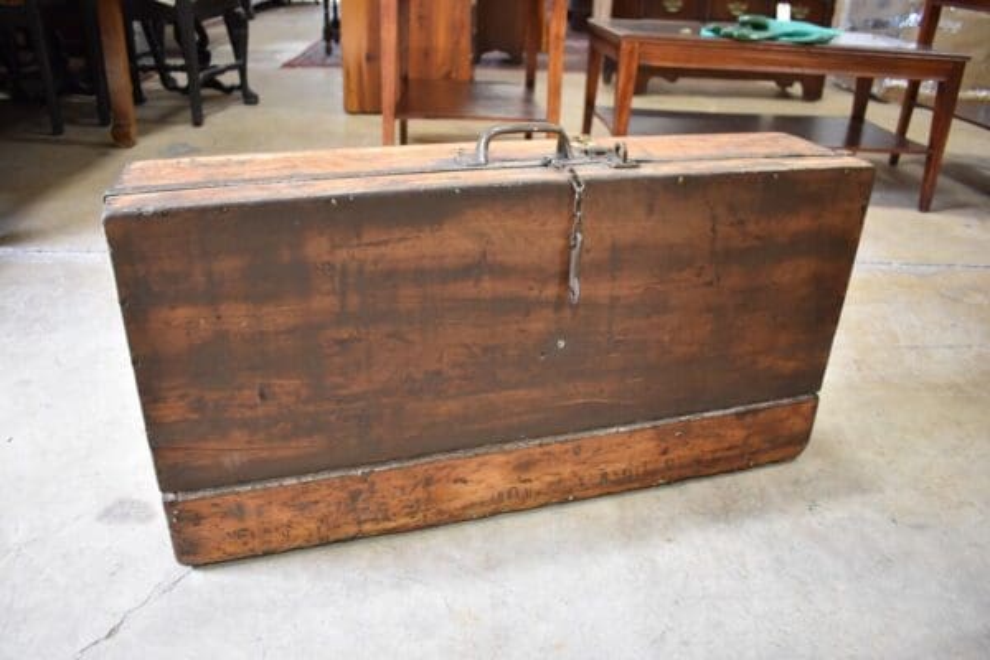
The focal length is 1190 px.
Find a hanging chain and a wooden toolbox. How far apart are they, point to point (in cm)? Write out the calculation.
Hanging chain: pixel (576, 238), depth ≈ 141.3 cm
Wooden toolbox: pixel (474, 324), depth ≈ 143.4 cm
Offset in the image plane ≈ 15.8 cm
Depth offset = 143.4 - 141.3 = 2.1 cm
Total distance = sqrt(offset in the image plane^2 + depth offset^2) = sqrt(15.8^2 + 2.1^2) = 15.9 cm
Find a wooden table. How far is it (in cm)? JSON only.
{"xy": [777, 61], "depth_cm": 259.1}
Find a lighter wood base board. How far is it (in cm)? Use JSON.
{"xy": [482, 484], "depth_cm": 153.2}
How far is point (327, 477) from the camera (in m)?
1.461
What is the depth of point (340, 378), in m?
1.414
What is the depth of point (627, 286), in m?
1.474
